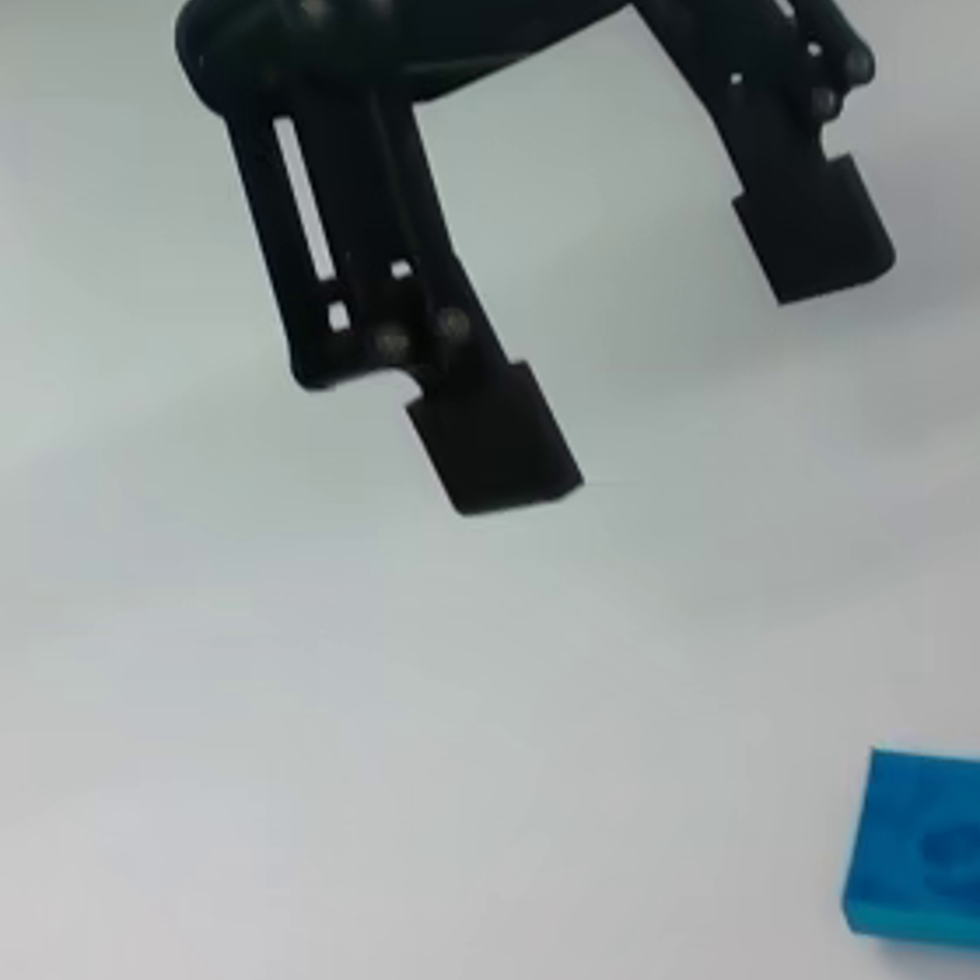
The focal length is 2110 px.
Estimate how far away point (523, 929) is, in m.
0.38
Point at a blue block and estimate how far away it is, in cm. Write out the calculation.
Location: (953, 852)
Opposite edges: (944, 950), (966, 759)
Size in pixels = √((966 - 944)² + (950 - 759)²) = 192 px
True size ≈ 3.3 cm
Depth = focal length · true size / size in pixels = 2110 · 3.3 / 192 = 36.3 cm
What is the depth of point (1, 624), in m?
0.50
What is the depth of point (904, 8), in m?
0.54
